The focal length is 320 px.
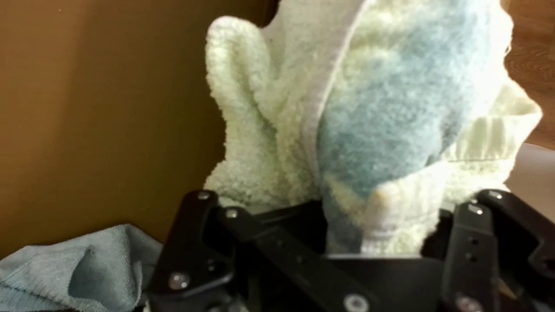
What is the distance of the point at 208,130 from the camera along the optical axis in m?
0.365

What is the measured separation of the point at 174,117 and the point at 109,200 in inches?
4.66

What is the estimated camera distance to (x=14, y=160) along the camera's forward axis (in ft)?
1.117

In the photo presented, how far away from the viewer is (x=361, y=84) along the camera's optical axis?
11.0cm

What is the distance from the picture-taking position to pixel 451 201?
4.79 inches

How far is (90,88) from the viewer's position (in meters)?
0.341

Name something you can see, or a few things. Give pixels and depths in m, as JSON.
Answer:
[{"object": "towel", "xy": [390, 108], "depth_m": 0.106}]

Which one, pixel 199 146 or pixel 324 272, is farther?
pixel 199 146

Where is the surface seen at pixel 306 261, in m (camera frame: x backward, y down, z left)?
(-0.084, 0.028, -0.007)

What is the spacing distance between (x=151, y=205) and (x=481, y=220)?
0.338 m

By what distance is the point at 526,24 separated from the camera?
92.1 centimetres

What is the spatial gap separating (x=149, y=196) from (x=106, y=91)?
4.90 inches

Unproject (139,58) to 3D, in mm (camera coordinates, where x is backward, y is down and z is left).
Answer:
(-345, -107, 152)

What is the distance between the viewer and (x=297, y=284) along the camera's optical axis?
0.076 metres

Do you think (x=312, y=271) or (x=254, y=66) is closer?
(x=312, y=271)

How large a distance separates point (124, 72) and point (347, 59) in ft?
1.002

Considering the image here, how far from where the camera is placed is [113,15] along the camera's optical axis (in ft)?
1.109
